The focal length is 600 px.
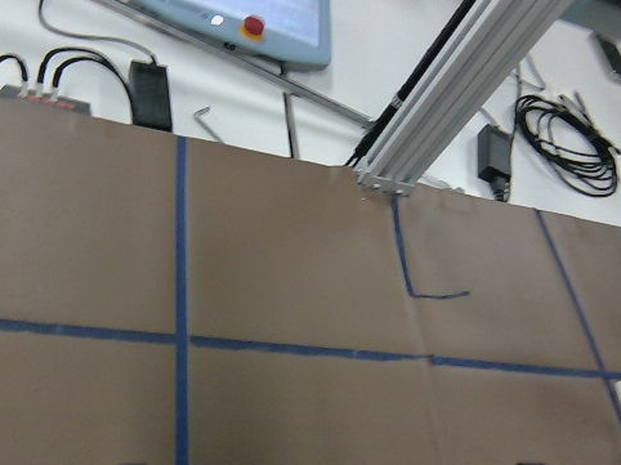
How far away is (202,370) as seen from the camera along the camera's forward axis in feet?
1.54

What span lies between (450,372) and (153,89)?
1.286ft

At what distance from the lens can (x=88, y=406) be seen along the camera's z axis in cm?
43.3

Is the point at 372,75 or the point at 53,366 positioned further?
the point at 372,75

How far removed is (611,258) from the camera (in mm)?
677

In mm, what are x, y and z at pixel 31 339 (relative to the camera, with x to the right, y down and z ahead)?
(-210, 81, 440)

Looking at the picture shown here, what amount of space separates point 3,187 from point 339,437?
34.4 cm

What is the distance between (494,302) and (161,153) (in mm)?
351

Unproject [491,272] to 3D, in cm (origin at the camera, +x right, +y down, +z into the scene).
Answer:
(18.4, 4.1, 61.0)

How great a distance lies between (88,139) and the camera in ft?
1.73

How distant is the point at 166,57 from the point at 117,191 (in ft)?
0.65

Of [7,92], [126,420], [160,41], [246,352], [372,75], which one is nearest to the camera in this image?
[126,420]

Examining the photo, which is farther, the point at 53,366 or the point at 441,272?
the point at 441,272

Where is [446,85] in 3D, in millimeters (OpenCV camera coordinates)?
(123, -133, 553)

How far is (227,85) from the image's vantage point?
0.65 m

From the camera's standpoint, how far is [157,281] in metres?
0.49

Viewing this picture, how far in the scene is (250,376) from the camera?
0.48 meters

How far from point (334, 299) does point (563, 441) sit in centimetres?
25.1

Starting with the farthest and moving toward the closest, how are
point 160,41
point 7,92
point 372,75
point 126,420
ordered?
point 372,75 > point 160,41 > point 7,92 > point 126,420

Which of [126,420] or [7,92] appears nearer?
[126,420]

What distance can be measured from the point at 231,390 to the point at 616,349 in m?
0.41

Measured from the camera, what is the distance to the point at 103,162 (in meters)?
0.52

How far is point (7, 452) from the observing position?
1.323 feet
